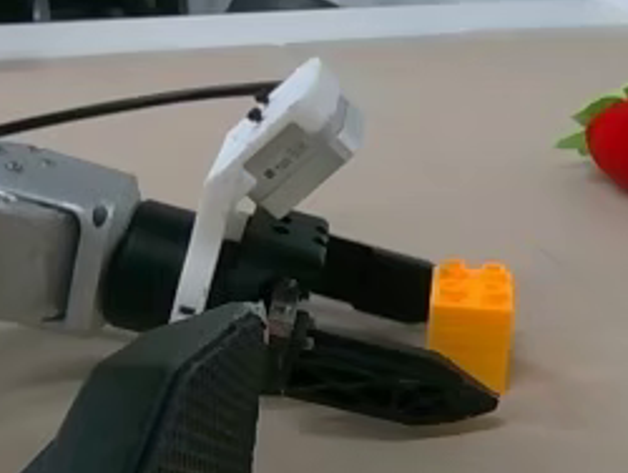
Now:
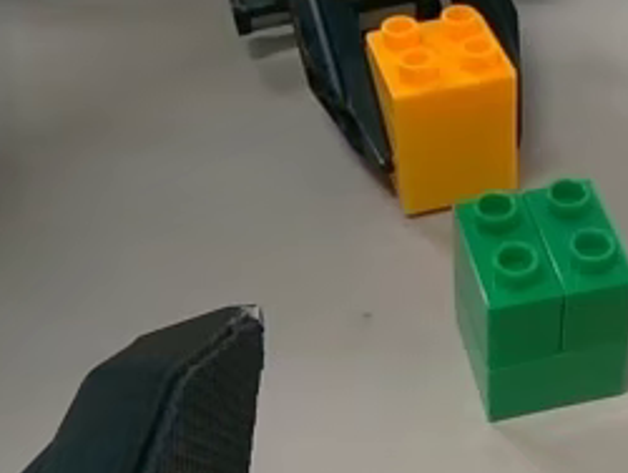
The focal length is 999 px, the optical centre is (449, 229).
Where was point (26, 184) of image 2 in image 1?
out of view
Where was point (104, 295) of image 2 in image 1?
out of view
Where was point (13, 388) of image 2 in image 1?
out of view
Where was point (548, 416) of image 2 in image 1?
out of view
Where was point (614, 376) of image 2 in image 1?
out of view
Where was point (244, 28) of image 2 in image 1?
out of view
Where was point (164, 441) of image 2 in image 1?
on the gripper
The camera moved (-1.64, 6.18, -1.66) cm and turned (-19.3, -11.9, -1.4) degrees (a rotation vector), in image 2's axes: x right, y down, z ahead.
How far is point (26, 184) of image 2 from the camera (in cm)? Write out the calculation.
Match in image 1: out of view, so can't triangulate
Estimated depth ≈ 27.2 cm
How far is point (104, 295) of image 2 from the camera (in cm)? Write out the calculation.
Match in image 1: out of view, so can't triangulate
Estimated depth ≈ 24.1 cm
